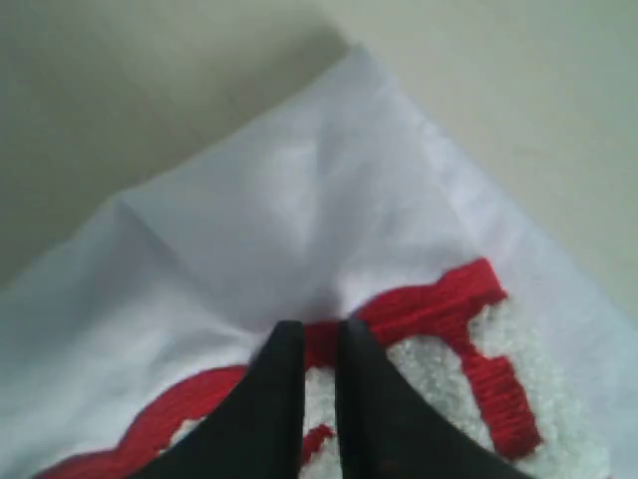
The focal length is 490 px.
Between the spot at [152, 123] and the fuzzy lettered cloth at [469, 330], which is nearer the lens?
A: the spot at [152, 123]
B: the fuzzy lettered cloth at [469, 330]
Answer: B: the fuzzy lettered cloth at [469, 330]
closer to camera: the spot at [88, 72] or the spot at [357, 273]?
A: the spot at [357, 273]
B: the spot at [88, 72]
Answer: A: the spot at [357, 273]
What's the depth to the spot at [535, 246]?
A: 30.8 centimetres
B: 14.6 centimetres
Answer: B: 14.6 centimetres
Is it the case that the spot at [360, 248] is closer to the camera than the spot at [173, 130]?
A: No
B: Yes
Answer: B: Yes
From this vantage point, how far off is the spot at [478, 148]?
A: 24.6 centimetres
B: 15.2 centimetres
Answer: B: 15.2 centimetres
